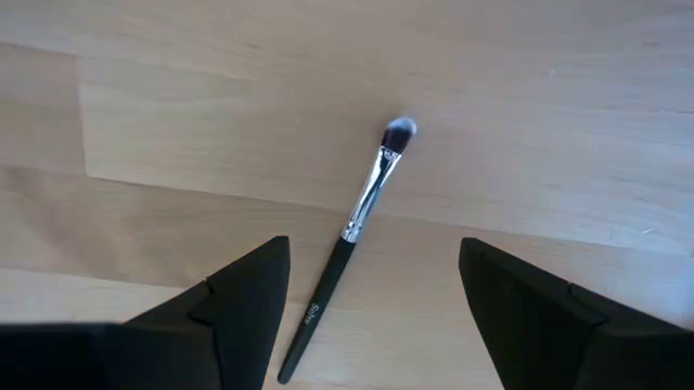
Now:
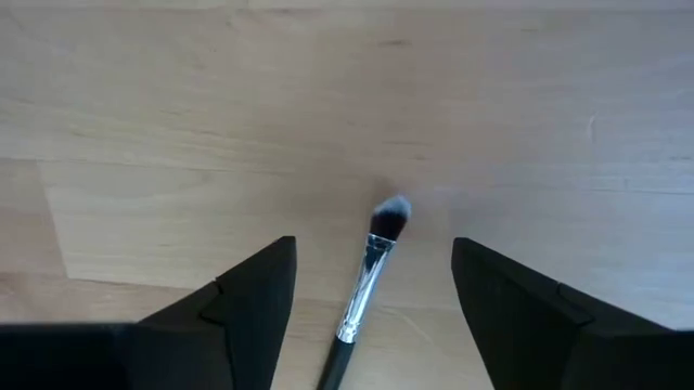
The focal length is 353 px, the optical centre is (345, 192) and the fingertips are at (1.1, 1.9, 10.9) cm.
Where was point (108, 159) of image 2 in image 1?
[151, 62]
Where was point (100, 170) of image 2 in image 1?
[140, 72]
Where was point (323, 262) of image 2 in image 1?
[332, 173]
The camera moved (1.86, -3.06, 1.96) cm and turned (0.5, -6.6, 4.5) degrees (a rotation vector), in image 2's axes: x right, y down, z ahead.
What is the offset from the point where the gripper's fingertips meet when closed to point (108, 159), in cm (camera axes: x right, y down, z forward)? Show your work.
Match in image 1: (151, 62)
Lens distortion: small
Corrected for the turn = (151, 62) rotated by (-0.5, 6.6, -4.5) degrees = (193, 86)
Disparity in x = 193 - 108 = 85 px
Pixels from centre = 193 - 345 = -152 px
Depth = (focal length · move right - pixels from centre · move ahead) / disparity = (353 · 1.86 - (-152) · 1.96) / 85 = (656.58 - (-297.92)) / 85 = 954.5 / 85 = 11.2 cm
Right of the camera = (x - centre x) · depth / focal length = (108 - 345) · 11.2 / 353 = -7.5 cm
Down from the camera = (y - centre y) · depth / focal length = (159 - 192) · 11.2 / 353 = -1.0 cm
Offset = (right, down, depth) - fingertips = (-7.5, -1.0, 11.2) - (1.1, 1.9, 10.9) = (-8.6, -2.9, 0.3) cm
Would closing now pinch that exact spot? no
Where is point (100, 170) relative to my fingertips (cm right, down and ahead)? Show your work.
Match in image 1: (140, 72)
Lens distortion: small
Corrected for the turn = (140, 72) rotated by (-0.5, 6.6, -4.5) degrees = (184, 96)
Disparity in x = 184 - 100 = 84 px
Pixels from centre = 184 - 345 = -161 px
Depth = (focal length · move right - pixels from centre · move ahead) / disparity = (353 · 1.86 - (-161) · 1.96) / 84 = (656.58 - (-315.56)) / 84 = 972.14 / 84 = 11.6 cm
Right of the camera = (x - centre x) · depth / focal length = (100 - 345) · 11.6 / 353 = -8.1 cm
Down from the camera = (y - centre y) · depth / focal length = (170 - 192) · 11.6 / 353 = -0.7 cm
Offset = (right, down, depth) - fingertips = (-8.1, -0.7, 11.6) - (1.1, 1.9, 10.9) = (-9.2, -2.6, 0.7) cm
Would closing now pinch that exact spot? no
